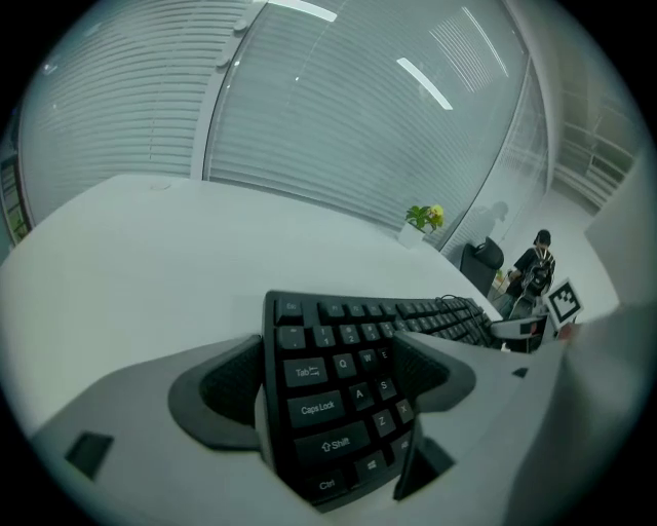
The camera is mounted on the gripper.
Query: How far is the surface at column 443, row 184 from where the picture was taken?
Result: 50.5 centimetres
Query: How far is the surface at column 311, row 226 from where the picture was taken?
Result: 33.4 centimetres
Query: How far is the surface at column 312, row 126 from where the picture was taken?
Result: 29.8 centimetres
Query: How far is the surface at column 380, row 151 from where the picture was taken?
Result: 37.5 centimetres
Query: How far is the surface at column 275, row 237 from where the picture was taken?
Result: 25.3 centimetres
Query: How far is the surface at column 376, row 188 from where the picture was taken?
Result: 45.2 centimetres
